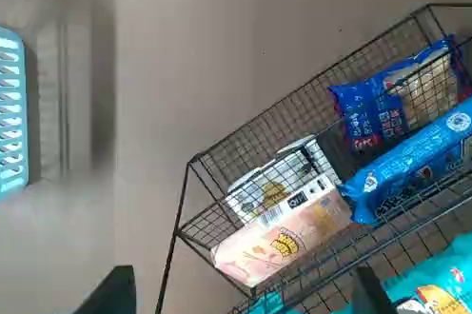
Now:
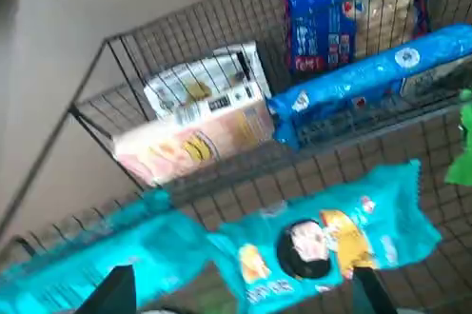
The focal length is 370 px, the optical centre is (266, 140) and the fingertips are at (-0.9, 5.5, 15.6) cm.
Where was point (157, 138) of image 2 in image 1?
[248, 242]
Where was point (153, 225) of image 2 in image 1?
out of view
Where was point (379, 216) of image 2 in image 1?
out of view
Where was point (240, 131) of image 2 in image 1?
[321, 222]
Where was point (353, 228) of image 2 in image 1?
[451, 300]
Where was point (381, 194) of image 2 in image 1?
[468, 262]
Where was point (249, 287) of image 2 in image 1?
out of view
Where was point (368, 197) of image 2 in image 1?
[457, 267]
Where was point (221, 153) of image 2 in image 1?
[307, 245]
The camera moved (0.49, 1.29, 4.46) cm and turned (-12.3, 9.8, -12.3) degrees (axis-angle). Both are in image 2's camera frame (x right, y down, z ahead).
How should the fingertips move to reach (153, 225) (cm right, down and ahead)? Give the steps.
In image 1: out of view, so can't triangulate
Depth ≈ 19.1 cm
Right of the camera = (x − centre x) × depth / focal length = (153 − 266) × 19.1 / 370 = -5.8 cm
Down from the camera = (y − centre y) × depth / focal length = (225 − 140) × 19.1 / 370 = 4.4 cm
Offset = (right, down, depth) − fingertips = (-5.8, 4.4, 19.1) − (-0.9, 5.5, 15.6) = (-4.9, -1.1, 3.5) cm
Is that point where the fingertips would close? no
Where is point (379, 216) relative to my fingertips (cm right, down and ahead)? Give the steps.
In image 1: out of view, so can't triangulate
Depth ≈ 18.8 cm
Right of the camera = (x − centre x) × depth / focal length = (379 − 266) × 18.8 / 370 = 5.7 cm
Down from the camera = (y − centre y) × depth / focal length = (216 − 140) × 18.8 / 370 = 3.9 cm
Offset = (right, down, depth) − fingertips = (5.7, 3.9, 18.8) − (-0.9, 5.5, 15.6) = (6.6, -1.6, 3.2) cm
Is that point where the fingertips would close? no
